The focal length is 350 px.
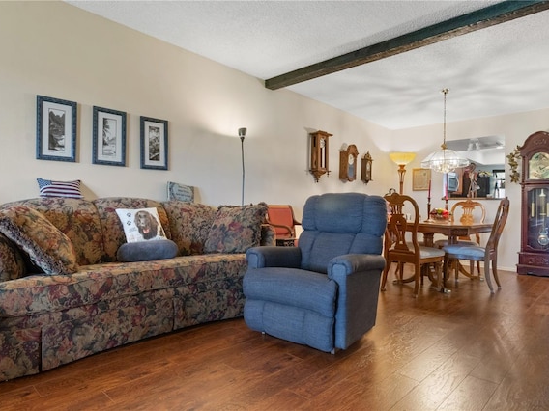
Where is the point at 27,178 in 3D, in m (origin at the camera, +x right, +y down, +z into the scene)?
(-1.88, -0.20, 2.69)

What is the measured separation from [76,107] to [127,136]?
471 mm

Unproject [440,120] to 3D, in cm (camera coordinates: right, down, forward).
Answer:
(288, -149, 604)

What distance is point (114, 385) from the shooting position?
177 cm

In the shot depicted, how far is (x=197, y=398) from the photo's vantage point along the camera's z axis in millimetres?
1645

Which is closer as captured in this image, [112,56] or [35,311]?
[35,311]

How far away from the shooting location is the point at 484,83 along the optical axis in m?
4.28

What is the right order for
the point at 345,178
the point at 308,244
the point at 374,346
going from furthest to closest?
the point at 345,178, the point at 308,244, the point at 374,346

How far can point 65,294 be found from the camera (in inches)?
76.5

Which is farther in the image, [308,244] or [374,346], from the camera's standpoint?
[308,244]

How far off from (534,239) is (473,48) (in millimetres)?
3129

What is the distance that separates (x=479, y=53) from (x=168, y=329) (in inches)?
152

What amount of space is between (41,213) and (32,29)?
4.75 feet

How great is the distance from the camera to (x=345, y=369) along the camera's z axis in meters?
1.94

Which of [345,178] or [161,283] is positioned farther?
[345,178]

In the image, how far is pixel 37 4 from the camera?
8.92 ft

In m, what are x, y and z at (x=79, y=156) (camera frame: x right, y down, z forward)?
(-1.64, -0.41, 2.97)

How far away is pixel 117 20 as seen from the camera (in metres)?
3.12

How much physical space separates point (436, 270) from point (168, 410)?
3.50 metres

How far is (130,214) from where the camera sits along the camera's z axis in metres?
2.88

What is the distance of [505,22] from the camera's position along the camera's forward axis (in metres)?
2.92

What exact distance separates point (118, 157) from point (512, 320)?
11.9 ft

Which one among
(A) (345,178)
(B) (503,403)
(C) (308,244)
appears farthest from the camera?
(A) (345,178)
